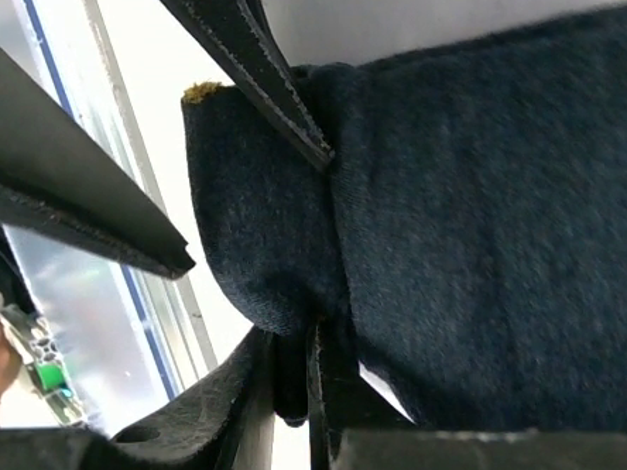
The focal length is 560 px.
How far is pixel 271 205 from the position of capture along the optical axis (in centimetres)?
12.4

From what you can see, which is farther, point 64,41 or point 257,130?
point 64,41

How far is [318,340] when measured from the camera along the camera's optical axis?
0.12 m

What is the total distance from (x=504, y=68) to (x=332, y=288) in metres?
0.06

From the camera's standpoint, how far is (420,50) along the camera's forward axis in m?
0.11

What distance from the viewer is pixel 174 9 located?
8.4 centimetres

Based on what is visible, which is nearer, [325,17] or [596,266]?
[596,266]

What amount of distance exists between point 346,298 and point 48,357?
2.265 ft

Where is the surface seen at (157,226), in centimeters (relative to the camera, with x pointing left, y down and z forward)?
(3.5, -0.2, 12.5)

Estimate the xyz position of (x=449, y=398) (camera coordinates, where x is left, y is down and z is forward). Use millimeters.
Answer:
(-28, 34, 114)

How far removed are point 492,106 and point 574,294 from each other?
34 mm

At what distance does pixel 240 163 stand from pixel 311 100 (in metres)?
0.02

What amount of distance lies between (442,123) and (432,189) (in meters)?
0.01

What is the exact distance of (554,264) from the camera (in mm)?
93

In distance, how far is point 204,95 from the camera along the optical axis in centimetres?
12.3

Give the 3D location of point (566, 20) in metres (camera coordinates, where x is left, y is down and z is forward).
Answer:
(-0.039, -0.033, 0.086)

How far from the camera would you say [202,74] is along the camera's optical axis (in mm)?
182

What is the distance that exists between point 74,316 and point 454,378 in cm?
48.4

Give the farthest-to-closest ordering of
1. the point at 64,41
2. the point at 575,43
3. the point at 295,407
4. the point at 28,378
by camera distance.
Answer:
the point at 28,378 > the point at 64,41 > the point at 295,407 > the point at 575,43

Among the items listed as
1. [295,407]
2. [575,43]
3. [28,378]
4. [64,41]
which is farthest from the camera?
[28,378]

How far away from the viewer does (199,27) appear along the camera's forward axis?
87 millimetres

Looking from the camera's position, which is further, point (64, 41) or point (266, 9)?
point (64, 41)

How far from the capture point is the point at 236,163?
0.405 feet
